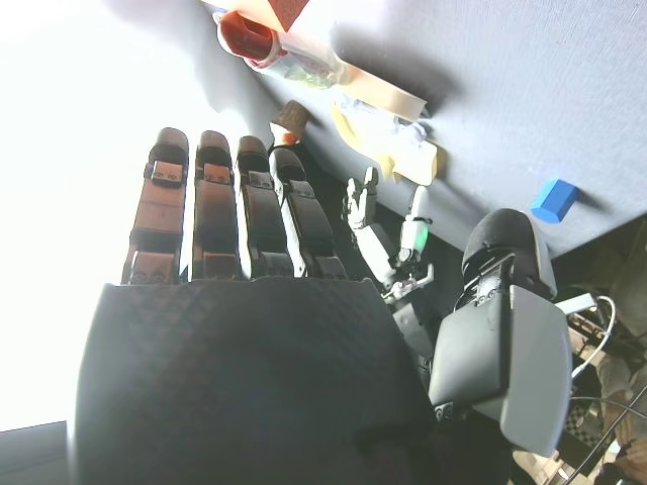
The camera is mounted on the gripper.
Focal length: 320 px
Looking through the camera, point x=39, y=403 is about 23 inches away.
A string stretched from point x=384, y=26 to point x=574, y=18 would measure 6 inches.
The estimated depth of point x=334, y=199 from the camera is 34 inches.
distance from point x=39, y=403 to point x=28, y=399 is roughly 1 inch
The estimated depth of point x=384, y=26 from the camera is 12 inches.
The range offset of point x=495, y=166 beyond point x=574, y=18 is 8 inches.
Of the two, point x=28, y=399 and point x=412, y=85, the one nearest the camera is point x=412, y=85.
